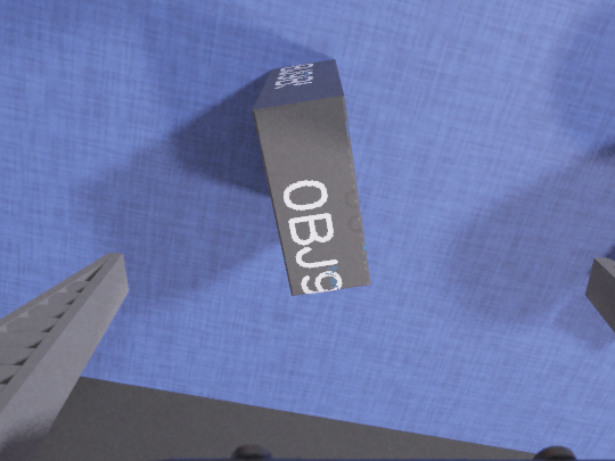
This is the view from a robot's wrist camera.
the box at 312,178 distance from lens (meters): 0.180
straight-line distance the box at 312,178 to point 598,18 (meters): 0.161
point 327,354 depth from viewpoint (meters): 0.317
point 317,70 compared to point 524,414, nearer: point 317,70
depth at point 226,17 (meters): 0.241
